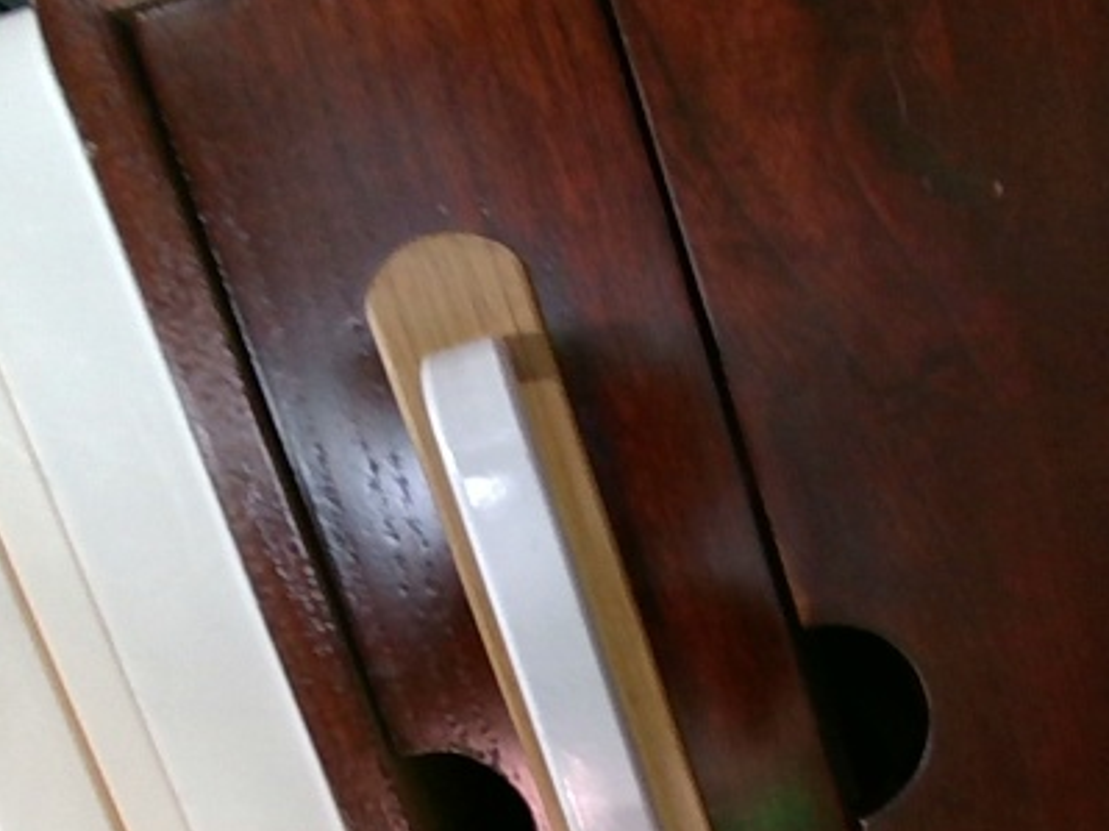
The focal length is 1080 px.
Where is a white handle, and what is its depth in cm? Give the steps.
Position in the image: (471, 384)
Opposite edges: (556, 788), (635, 762)
Apparent span = sqrt((635 - 556)^2 + (788 - 762)^2) = 83 px
Real span ≈ 1.4 cm
Distance = focal length * real span / apparent span = 1080 * 1.4 / 83 = 18.2 cm
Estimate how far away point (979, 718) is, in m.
0.216
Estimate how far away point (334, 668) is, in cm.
20.5
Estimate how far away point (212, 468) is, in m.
0.198
